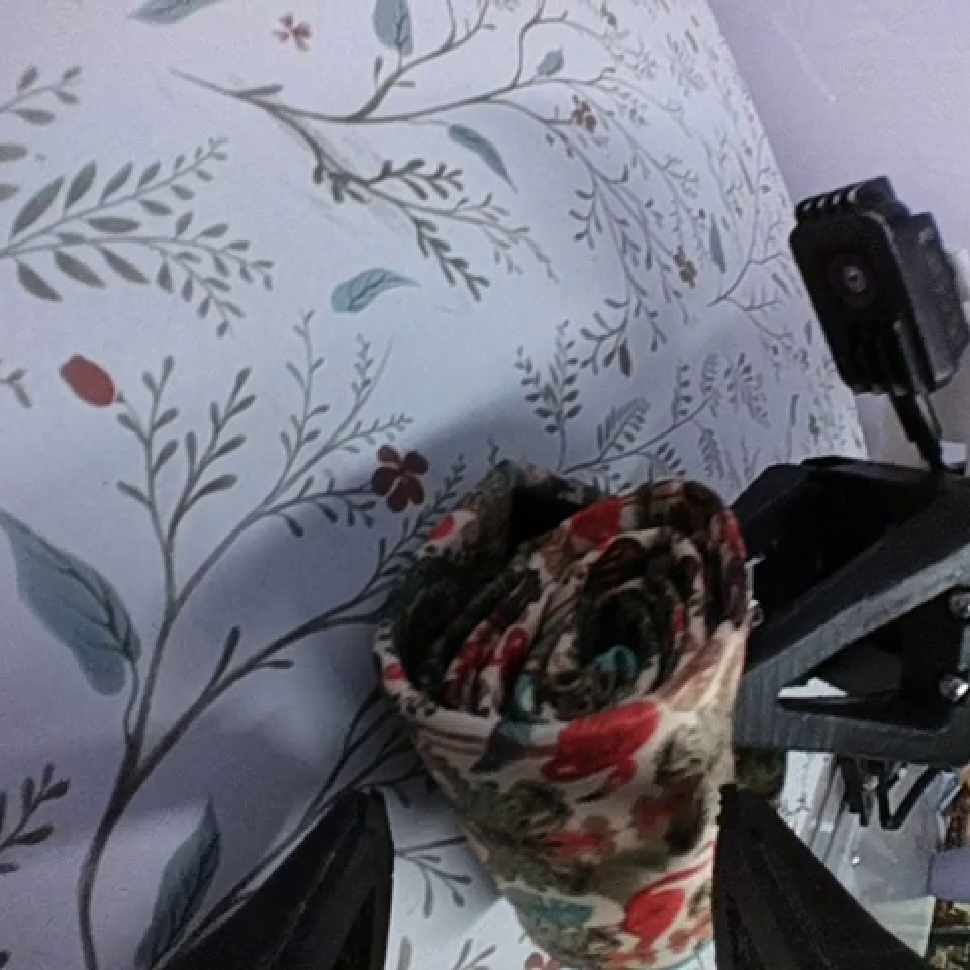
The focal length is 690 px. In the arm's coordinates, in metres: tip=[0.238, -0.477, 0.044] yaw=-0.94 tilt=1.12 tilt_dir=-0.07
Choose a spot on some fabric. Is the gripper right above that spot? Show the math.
Fabric: pixel (562, 635)
Where the gripper would land: (551, 824)
Offset right in the image ≈ 0.017 m
Offset up in the image ≈ 0.031 m
Image right, in the arm's axes = (cos(yaw), sin(yaw)) = (cos(-0.94), sin(-0.94)) = (0.590, -0.808)
Image up, in the arm's axes = (-sin(yaw), cos(yaw)) = (0.808, 0.590)
Move = offset right * image right + offset up * image up = 0.017 * (0.590, -0.808) + 0.031 * (0.808, 0.590) = (0.035, 0.005) m
New position = tip + move = (0.238, -0.477) + (0.035, 0.005) = (0.273, -0.472) m
Length of the move = sqrt(0.035^2 + 0.005^2) = 0.035 m
Lined up (within 0.02 m)? 0.035 >= 0.02, so no
